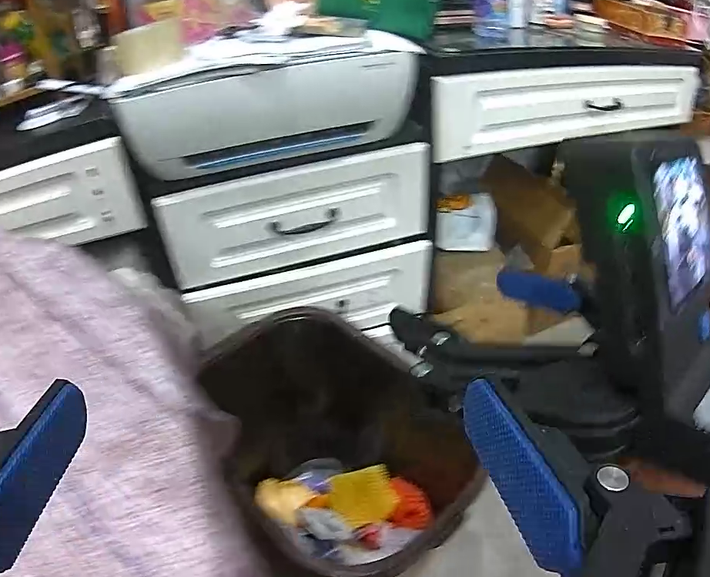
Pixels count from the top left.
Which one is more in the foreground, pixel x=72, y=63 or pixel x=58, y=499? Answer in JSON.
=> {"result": "pixel x=58, y=499"}
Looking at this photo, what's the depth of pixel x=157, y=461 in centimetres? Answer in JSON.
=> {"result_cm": 21}
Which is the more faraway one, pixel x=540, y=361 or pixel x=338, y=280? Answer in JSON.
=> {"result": "pixel x=338, y=280"}
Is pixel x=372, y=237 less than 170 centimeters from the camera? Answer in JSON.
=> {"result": true}
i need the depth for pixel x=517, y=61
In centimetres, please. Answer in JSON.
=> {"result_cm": 69}
